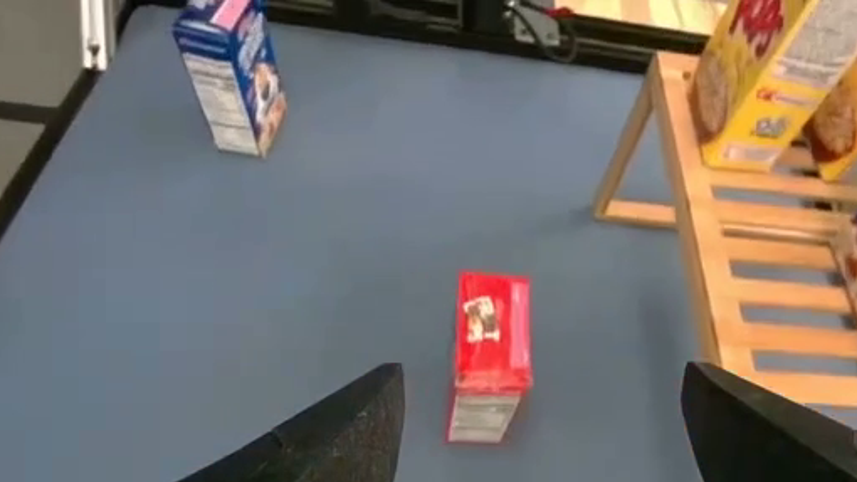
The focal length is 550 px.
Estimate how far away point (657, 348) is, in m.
0.458
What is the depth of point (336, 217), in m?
0.474
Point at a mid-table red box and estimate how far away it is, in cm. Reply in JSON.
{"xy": [488, 356], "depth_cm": 29.4}
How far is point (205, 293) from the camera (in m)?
0.419
